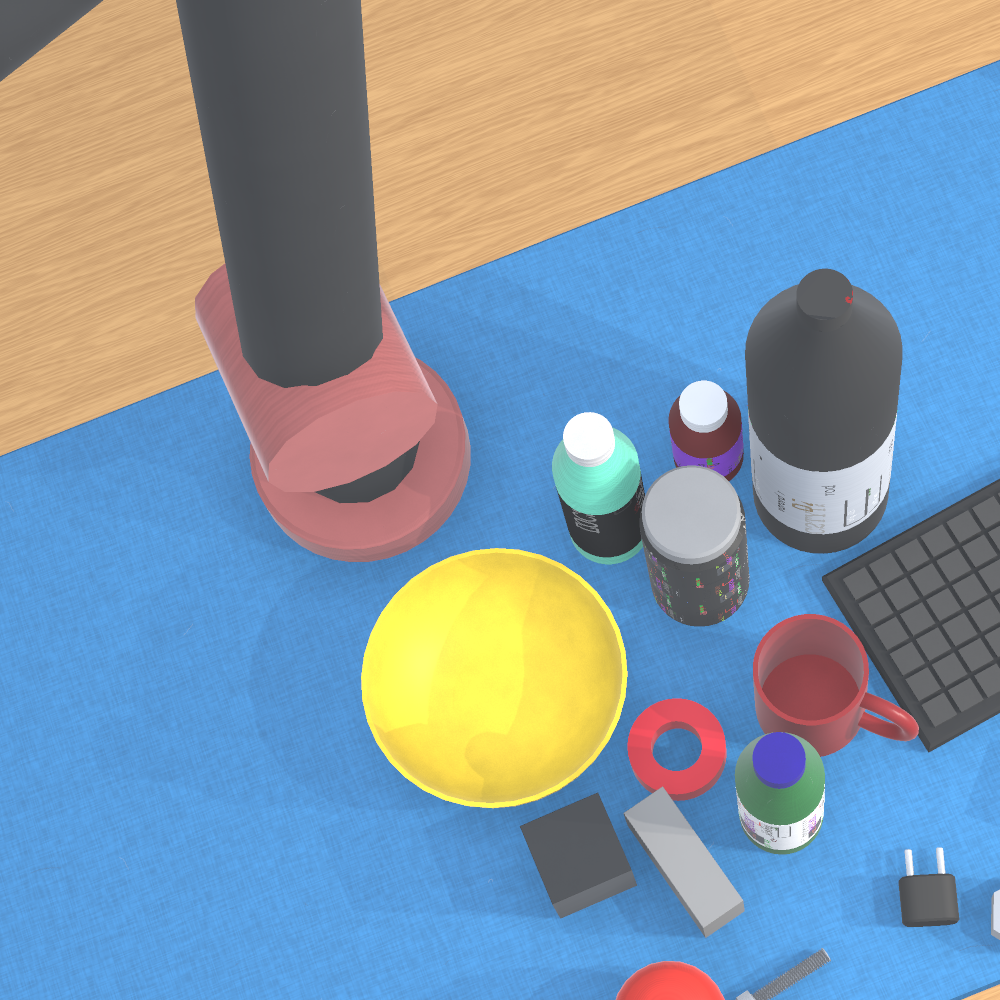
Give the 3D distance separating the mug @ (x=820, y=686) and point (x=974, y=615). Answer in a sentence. I get 0.11 metres.
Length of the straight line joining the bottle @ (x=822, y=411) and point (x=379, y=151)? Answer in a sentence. I get 1.49 metres.
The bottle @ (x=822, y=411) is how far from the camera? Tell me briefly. 1.33 metres, roughly.
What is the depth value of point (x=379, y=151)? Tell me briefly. Roughly 2.75 metres.
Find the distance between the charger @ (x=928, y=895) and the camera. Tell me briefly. About 1.45 metres.
